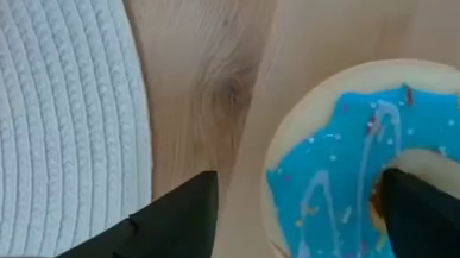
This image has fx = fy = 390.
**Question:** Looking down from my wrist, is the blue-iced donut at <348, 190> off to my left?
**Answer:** no

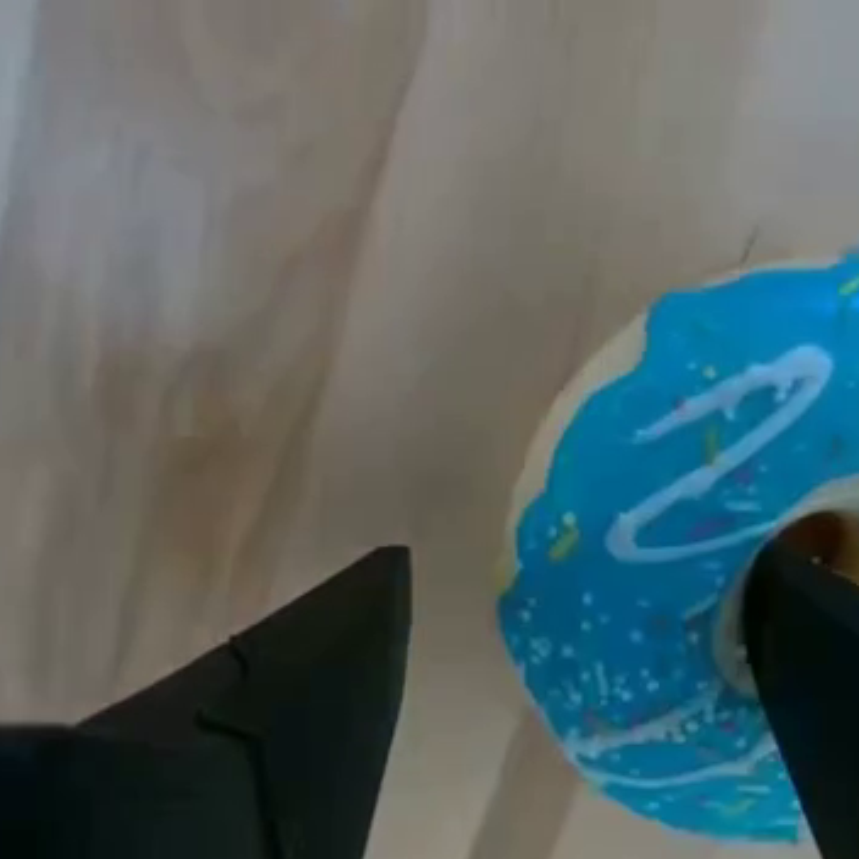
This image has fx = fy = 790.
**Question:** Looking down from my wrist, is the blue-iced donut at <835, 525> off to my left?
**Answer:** no

